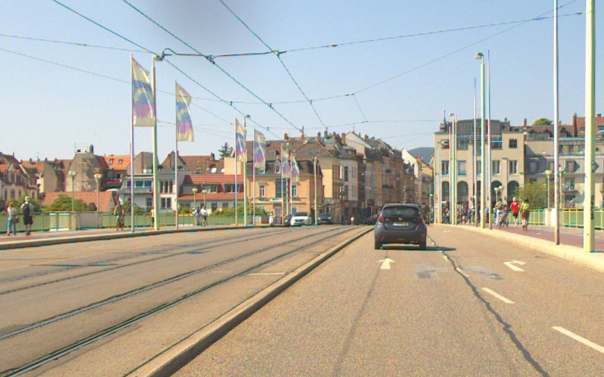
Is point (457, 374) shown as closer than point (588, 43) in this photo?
Yes

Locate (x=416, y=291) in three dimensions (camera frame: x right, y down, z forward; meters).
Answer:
(1.97, 1.70, 18.03)

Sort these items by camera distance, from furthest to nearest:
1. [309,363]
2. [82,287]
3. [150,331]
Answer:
1. [82,287]
2. [150,331]
3. [309,363]

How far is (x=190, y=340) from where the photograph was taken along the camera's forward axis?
11.1m

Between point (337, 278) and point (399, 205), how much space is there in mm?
13483

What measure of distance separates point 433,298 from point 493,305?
1.34m

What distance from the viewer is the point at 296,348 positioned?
11099mm

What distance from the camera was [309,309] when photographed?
49.2ft

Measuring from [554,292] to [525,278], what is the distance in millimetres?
3525

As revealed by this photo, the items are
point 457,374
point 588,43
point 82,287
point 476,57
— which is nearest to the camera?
point 457,374

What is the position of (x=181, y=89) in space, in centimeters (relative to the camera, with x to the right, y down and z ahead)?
(-838, -664, 7477)

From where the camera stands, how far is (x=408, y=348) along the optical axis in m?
10.9

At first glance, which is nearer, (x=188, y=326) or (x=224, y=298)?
(x=188, y=326)

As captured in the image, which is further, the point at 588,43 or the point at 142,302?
the point at 588,43

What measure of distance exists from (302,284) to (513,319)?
20.6 ft

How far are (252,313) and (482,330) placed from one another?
10.8 feet

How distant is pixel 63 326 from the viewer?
41.3 feet

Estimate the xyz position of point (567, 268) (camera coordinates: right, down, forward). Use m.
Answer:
(6.31, 1.82, 24.52)

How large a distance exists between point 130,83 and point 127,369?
2155 inches

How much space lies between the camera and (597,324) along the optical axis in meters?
13.1

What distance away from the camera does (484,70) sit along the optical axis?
66.6 metres

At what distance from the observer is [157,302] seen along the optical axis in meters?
15.4

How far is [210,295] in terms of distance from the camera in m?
16.5
